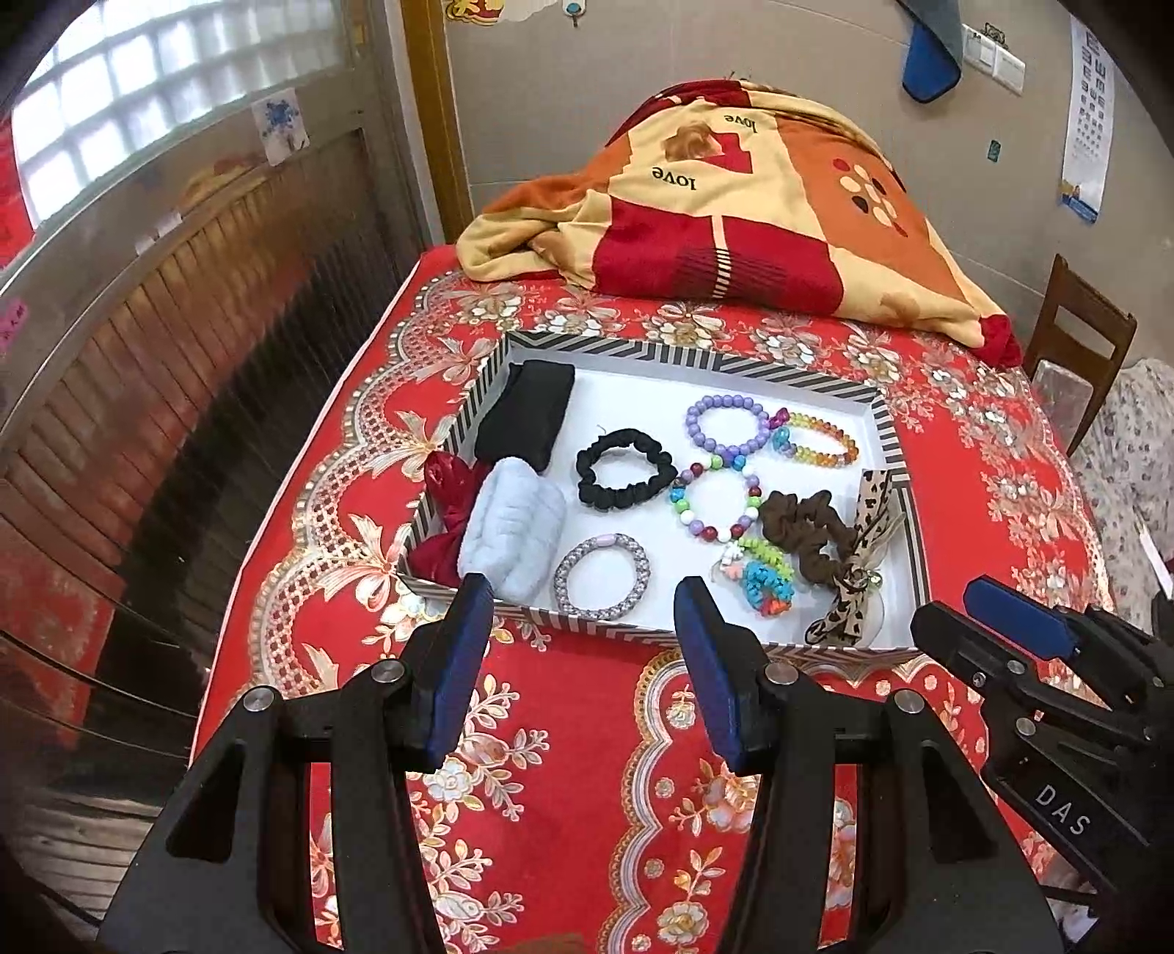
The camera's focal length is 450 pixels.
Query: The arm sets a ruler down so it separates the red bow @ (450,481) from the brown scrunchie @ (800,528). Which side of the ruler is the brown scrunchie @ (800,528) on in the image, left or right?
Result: right
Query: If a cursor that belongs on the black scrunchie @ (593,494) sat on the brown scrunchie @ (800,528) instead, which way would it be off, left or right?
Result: right
